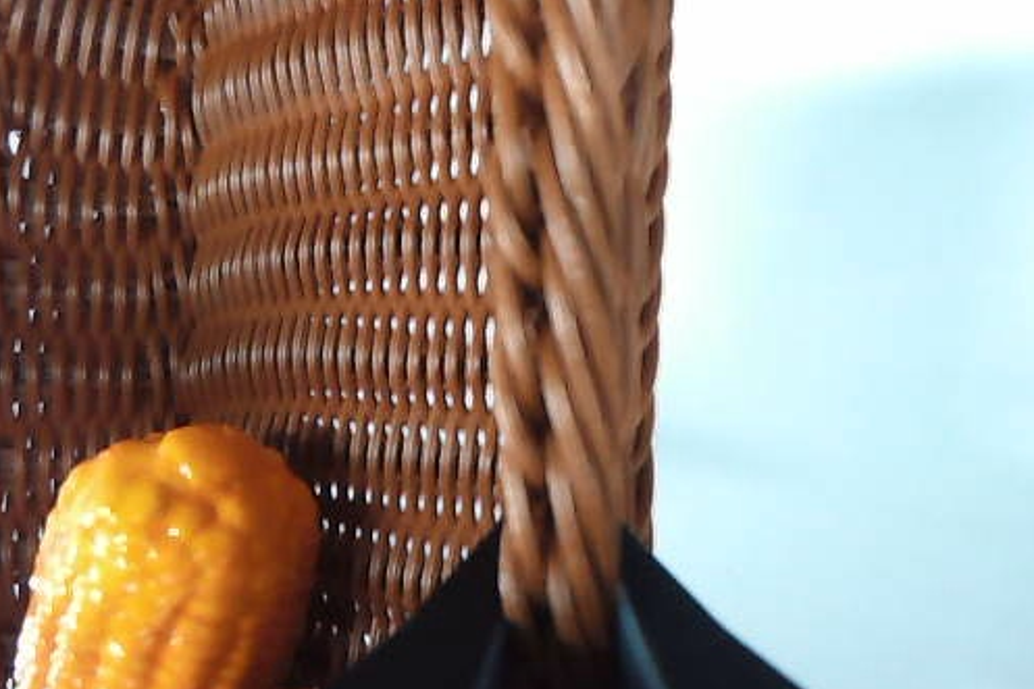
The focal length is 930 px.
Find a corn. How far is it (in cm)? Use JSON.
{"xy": [169, 581], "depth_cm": 17.0}
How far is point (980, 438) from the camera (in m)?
0.323
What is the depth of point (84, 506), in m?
0.176
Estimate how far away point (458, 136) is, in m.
0.191
